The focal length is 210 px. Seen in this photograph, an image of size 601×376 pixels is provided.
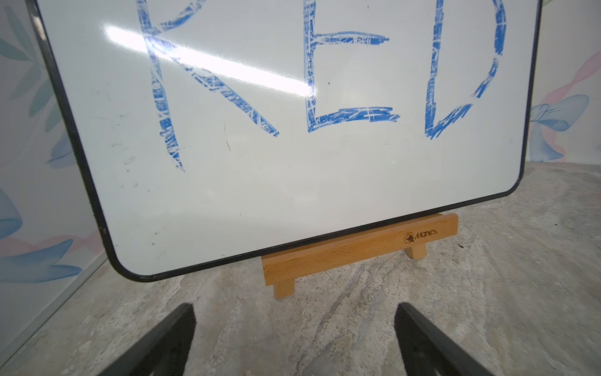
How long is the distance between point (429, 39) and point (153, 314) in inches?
13.37

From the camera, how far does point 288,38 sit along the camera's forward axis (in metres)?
0.15

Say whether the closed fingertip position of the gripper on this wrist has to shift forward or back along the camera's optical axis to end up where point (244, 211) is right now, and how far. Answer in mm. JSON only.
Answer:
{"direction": "forward", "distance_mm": 75}

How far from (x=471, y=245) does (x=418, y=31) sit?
0.23m

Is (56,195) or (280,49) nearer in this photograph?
(280,49)

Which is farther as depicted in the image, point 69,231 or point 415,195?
point 69,231

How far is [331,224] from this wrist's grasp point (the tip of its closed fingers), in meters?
0.11

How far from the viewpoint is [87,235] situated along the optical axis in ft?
0.91

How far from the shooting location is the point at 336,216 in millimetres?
193

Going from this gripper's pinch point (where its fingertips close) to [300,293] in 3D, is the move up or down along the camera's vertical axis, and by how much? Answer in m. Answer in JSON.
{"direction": "down", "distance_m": 0.045}

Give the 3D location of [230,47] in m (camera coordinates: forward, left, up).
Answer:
(0.144, 0.045, 0.092)

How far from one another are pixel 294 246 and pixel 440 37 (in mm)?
214

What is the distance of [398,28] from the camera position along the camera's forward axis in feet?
0.57

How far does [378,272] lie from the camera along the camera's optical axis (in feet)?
0.74

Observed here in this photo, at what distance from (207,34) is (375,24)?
128mm

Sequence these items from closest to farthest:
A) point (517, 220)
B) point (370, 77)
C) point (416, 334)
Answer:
point (416, 334) → point (370, 77) → point (517, 220)

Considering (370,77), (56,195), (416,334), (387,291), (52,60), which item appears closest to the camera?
(416,334)

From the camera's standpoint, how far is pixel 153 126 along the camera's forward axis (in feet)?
0.46

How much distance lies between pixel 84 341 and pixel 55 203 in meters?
0.17

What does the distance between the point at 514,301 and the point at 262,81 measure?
294 mm

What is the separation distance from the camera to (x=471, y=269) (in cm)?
22.6

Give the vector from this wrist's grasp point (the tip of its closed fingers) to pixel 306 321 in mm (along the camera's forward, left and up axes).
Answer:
(93, -9, -59)

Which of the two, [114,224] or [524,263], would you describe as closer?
[114,224]

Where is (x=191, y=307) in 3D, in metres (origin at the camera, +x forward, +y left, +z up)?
(0.090, 0.045, -0.047)

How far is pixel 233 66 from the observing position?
147mm

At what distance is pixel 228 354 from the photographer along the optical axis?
17.1 centimetres

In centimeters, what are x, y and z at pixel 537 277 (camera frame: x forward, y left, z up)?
(21.9, -25.2, -8.4)
